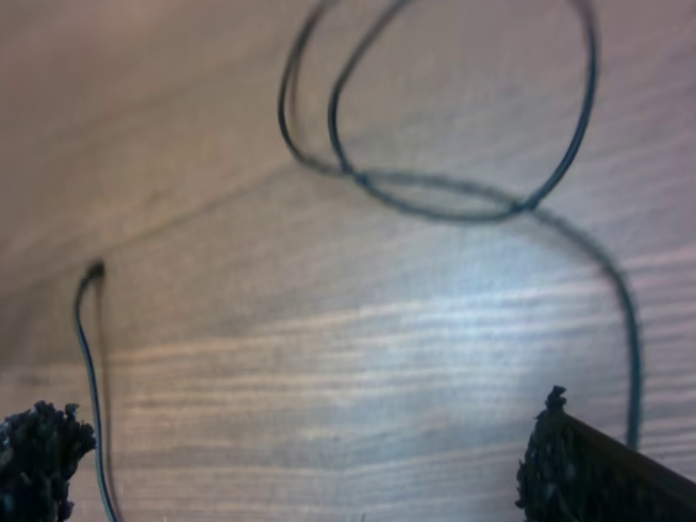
Input: How much distance separates the camera from the spot at (457, 41)?
(A) 31.4 cm (B) 60.4 cm (C) 224.3 cm (D) 116.4 cm
Output: A
Input: How much distance separates the camera from the spot at (180, 228)?
(A) 21.6 cm (B) 34.9 cm
Output: B
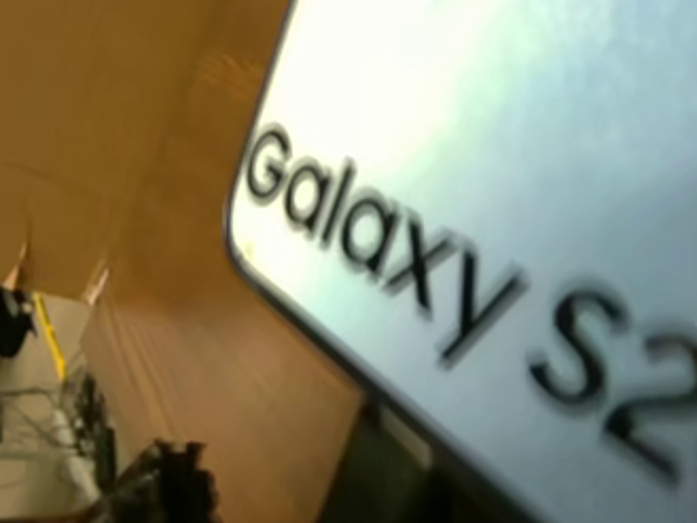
Input: How much distance separates the camera from the spot at (204, 130)?
(A) 51.5 cm (B) 80.0 cm (C) 124.5 cm (D) 33.1 cm
Output: B
Input: How much distance separates the camera from the spot at (532, 511)?
(A) 5.0 cm (B) 2.3 cm
Output: A
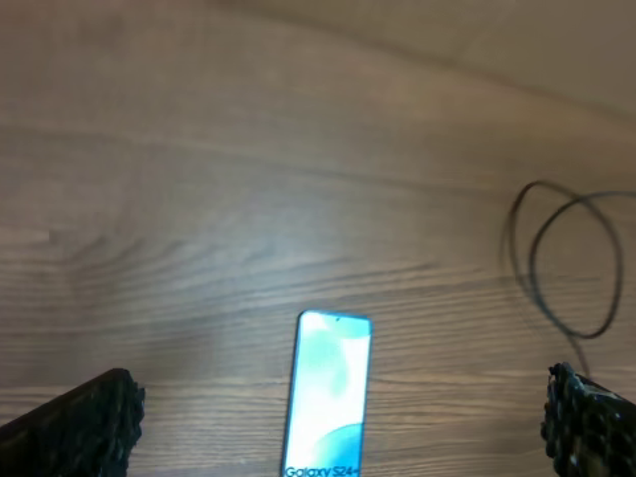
Input: How much distance separates the camera from the spot at (77, 126)?
(A) 18.4 cm (B) 4.1 cm (C) 38.9 cm (D) 8.7 cm
Output: C
Input: How much distance separates the camera from the spot at (155, 138)?
(A) 113.1 cm (B) 80.5 cm (C) 57.3 cm (D) 40.8 cm
Output: D
